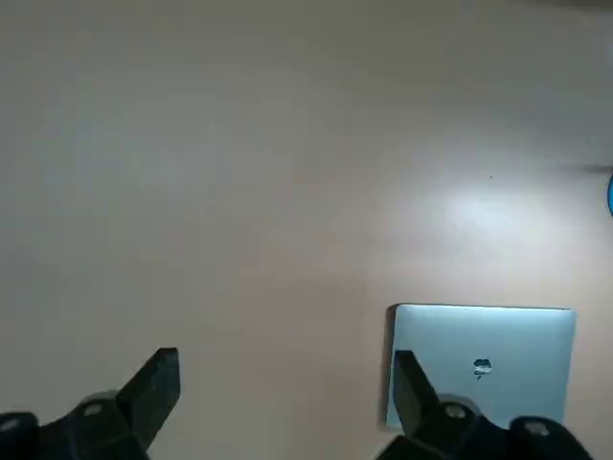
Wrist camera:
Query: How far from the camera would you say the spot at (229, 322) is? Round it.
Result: 60 centimetres
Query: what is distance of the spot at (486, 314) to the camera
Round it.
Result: 60 centimetres
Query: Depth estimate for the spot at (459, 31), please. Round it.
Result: 56 centimetres
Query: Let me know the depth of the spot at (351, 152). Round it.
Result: 58 centimetres
